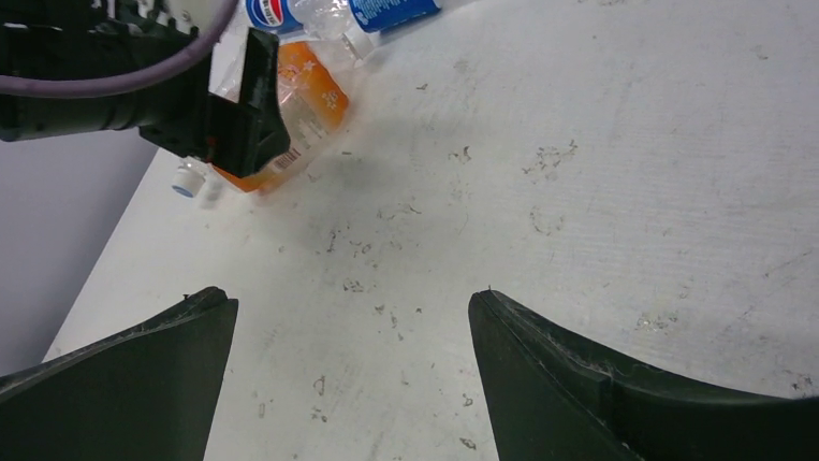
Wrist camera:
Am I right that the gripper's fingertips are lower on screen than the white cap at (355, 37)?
yes

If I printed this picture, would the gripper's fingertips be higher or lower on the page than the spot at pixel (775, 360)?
higher

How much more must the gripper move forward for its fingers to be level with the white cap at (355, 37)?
35.5 cm

